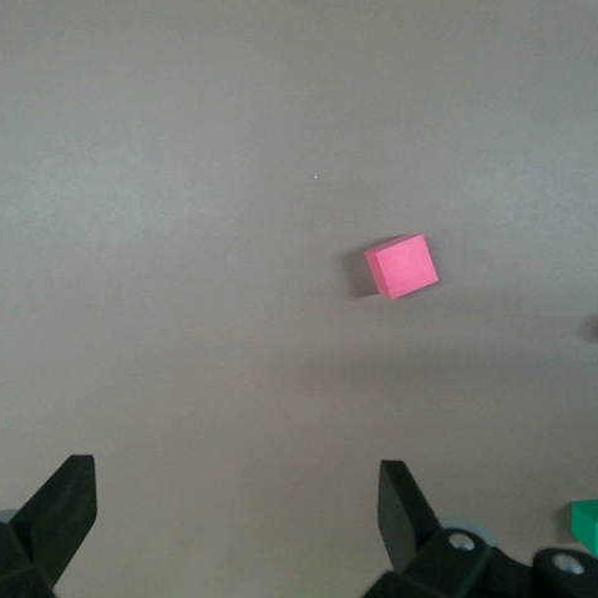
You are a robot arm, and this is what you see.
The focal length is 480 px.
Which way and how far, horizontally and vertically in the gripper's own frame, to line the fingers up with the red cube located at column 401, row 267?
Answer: Right 16.7 cm; up 7.0 cm.
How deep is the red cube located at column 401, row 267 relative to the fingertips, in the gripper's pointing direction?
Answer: 41.1 cm.
